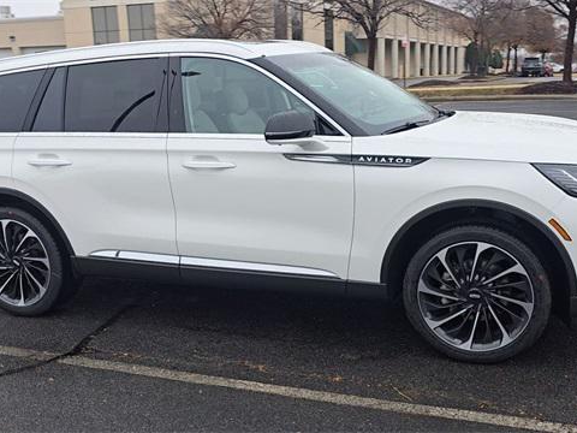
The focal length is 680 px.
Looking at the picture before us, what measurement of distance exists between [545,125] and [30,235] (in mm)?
3547

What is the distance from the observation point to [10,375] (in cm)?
394

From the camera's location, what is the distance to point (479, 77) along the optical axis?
52.1 m

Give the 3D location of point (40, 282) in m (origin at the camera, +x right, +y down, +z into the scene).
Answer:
(-1.77, 0.47, 4.83)

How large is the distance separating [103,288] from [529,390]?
3.44 meters

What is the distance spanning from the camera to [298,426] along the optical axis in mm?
3278

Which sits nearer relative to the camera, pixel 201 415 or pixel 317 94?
pixel 201 415

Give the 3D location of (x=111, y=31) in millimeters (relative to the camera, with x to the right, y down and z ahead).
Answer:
(-15562, -16194, 59323)

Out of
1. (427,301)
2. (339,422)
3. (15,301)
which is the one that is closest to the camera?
(339,422)

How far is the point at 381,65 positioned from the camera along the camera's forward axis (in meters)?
64.9

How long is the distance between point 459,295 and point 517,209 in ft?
1.95

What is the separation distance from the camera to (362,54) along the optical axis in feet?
207

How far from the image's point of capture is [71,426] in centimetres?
335

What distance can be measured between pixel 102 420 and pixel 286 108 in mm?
2044

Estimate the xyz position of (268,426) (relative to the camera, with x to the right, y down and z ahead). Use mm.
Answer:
(-97, 1020, 3293)

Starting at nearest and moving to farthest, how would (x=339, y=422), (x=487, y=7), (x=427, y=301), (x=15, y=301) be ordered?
(x=339, y=422) → (x=427, y=301) → (x=15, y=301) → (x=487, y=7)

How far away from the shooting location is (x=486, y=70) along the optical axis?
194 feet

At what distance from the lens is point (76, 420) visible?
3410 mm

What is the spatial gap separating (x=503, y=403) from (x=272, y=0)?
3920cm

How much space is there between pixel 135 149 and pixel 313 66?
1289mm

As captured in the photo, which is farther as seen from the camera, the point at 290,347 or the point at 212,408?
the point at 290,347

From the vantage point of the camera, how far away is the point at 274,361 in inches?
157
